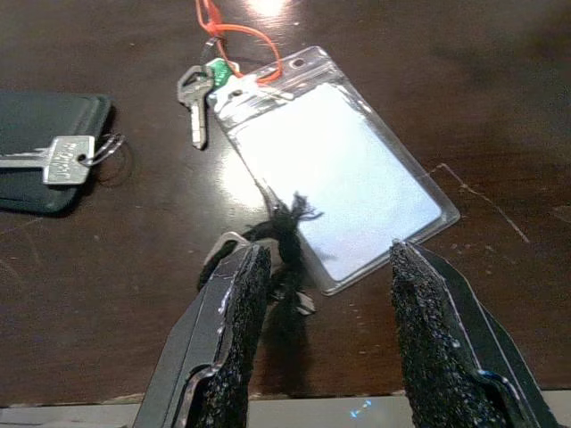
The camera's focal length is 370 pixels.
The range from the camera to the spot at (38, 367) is 13.4 centimetres.
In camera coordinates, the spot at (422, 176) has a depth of 15.4 centimetres.
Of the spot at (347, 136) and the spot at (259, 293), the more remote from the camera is the spot at (347, 136).
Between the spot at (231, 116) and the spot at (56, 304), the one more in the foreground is the spot at (56, 304).
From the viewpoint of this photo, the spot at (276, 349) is 12.7 centimetres away.
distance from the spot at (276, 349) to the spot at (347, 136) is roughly 9.7 centimetres
